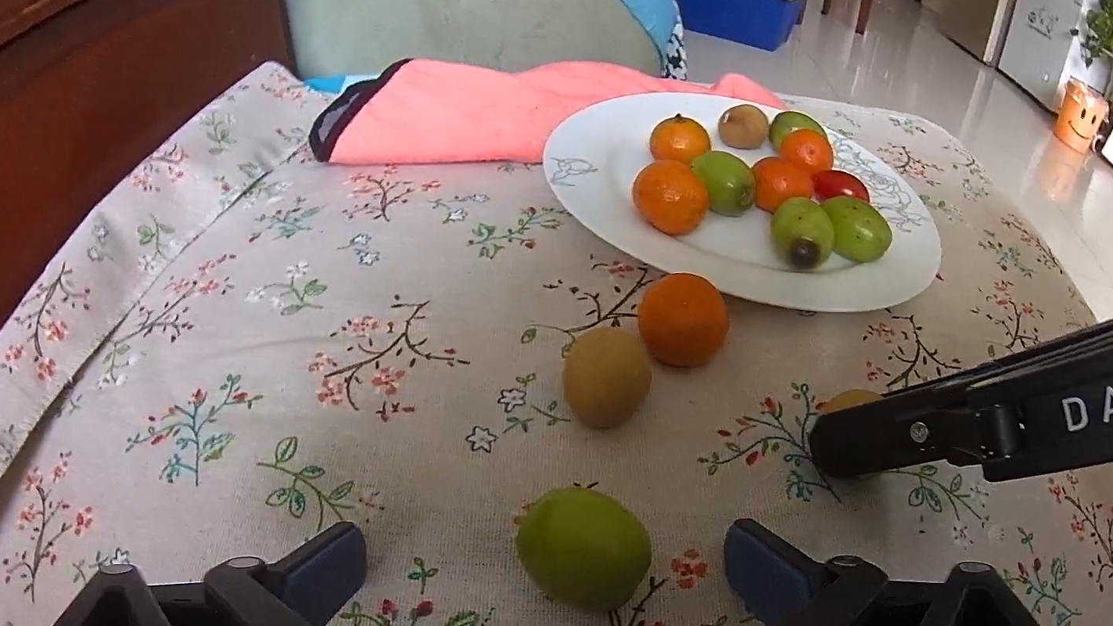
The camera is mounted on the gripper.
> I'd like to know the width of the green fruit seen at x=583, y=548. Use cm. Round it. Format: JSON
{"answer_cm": 3}
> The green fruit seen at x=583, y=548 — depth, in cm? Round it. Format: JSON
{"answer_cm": 13}
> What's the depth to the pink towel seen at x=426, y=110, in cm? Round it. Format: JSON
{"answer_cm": 29}
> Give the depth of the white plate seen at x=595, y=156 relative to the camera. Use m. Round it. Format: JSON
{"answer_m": 0.28}
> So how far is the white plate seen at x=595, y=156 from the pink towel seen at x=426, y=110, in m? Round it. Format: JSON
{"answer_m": 0.10}
